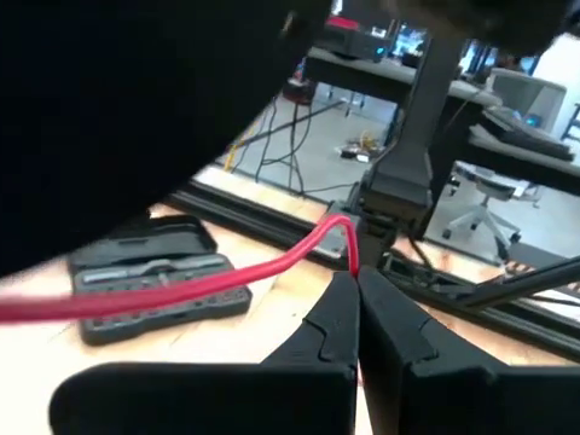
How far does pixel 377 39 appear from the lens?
2.589 ft

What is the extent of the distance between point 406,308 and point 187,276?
1.177 ft

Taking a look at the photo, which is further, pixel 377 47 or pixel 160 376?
pixel 377 47

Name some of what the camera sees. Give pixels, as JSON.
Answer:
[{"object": "red wire", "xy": [288, 256]}]

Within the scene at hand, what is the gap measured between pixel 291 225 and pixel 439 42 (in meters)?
0.302

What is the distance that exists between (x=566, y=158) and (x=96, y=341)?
2.929 ft

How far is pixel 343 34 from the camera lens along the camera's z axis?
2.573 feet

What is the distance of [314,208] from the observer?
0.662 meters

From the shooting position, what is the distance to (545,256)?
8.334ft

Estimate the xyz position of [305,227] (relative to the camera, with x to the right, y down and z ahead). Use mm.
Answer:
(23, 15, 573)

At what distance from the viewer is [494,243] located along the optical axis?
2.585 metres

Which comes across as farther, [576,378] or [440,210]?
[440,210]

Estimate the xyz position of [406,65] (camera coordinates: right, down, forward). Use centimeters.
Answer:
(24.6, -32.0, 81.2)

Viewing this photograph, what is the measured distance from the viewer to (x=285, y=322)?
1.365ft

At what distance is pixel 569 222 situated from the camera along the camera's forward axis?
11.006 ft

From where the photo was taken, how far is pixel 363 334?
8.3 centimetres

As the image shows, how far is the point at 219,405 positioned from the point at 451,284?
0.539 meters

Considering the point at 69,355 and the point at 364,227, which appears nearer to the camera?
the point at 69,355
